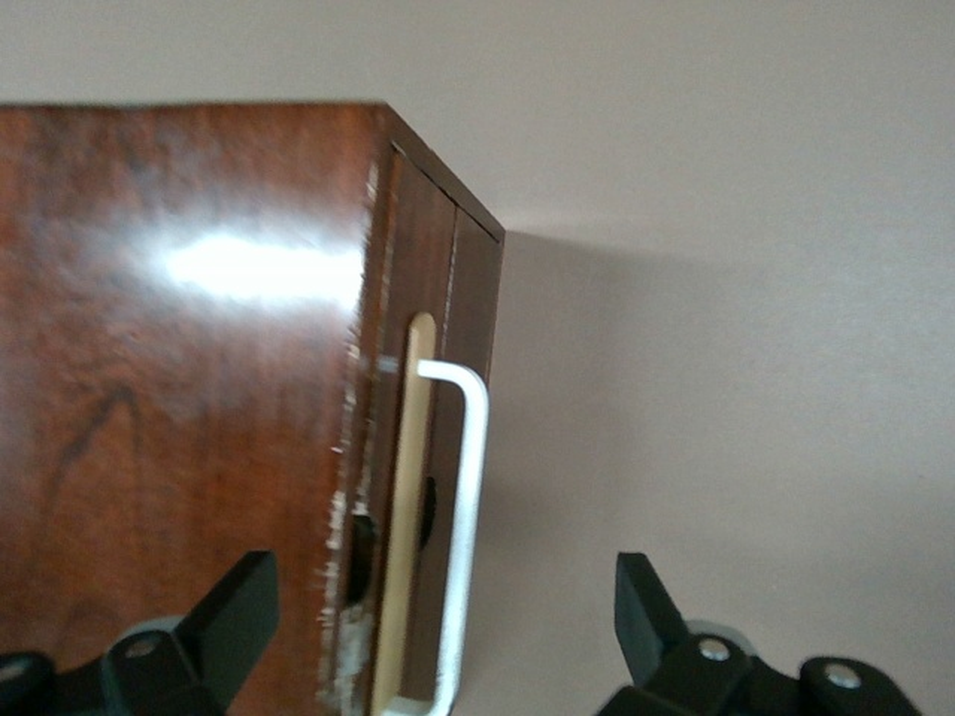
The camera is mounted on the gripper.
Euclidean distance to the handle at pixel [461, 521] from fingertips:
8.2 cm
